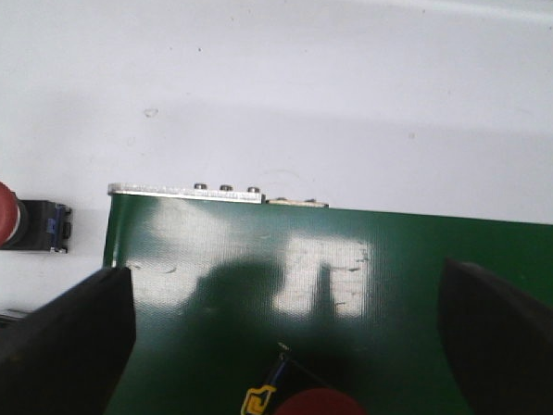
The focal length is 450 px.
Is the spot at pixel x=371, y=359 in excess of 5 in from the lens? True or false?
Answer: true
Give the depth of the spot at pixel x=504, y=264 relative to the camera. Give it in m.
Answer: ~0.232 m
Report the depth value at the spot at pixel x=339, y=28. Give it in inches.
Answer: ~12.8 in
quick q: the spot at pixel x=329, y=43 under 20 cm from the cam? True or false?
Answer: false
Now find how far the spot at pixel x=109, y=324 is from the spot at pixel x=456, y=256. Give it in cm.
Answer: ~18.7 cm
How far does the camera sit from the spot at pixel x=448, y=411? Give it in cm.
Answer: ~22.0 cm
